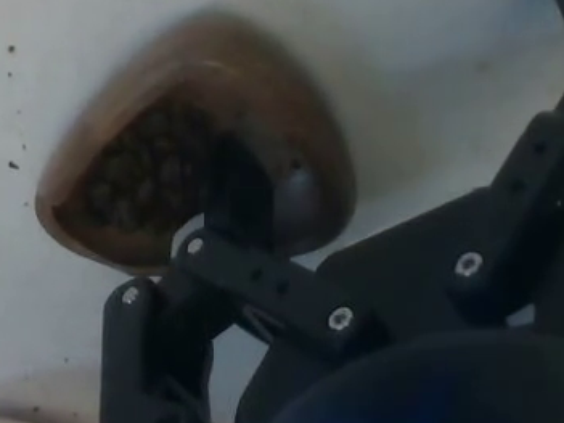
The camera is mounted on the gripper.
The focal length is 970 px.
straight-line distance the surface at 36,44 to the coffee beans at 138,168	4.5 centimeters
the coffee beans at 138,168 distance from viewpoint	28.4 centimeters
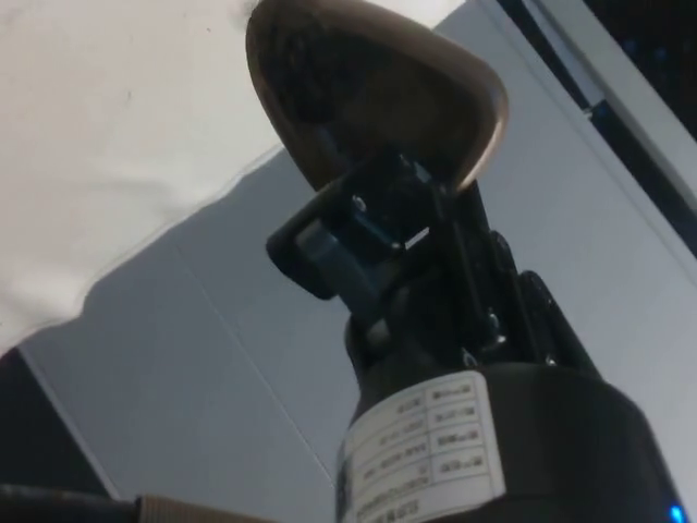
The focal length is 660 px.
straight-line distance the surface at 626,327 to the surface at 71,194	115.4 centimeters
the surface at 17,420 distance from viewpoint	147.8 centimeters
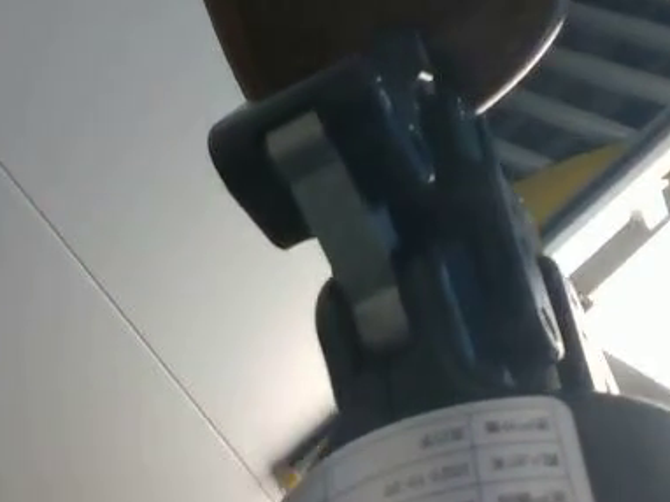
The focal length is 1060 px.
straight-line distance the surface at 183,369 to the surface at 123,41	58.4 centimeters
the surface at 55,453 distance from viewpoint	176.6 centimeters
